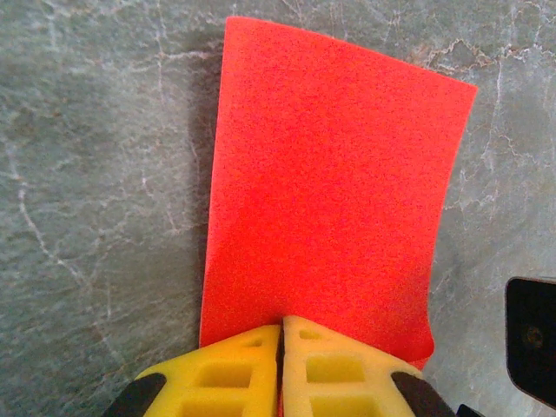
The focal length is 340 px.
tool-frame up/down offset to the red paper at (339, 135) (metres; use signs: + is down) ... -0.050
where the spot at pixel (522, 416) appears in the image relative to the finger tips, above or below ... below
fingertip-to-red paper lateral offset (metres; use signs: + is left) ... -0.016
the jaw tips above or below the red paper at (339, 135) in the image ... below
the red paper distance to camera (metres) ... 0.090
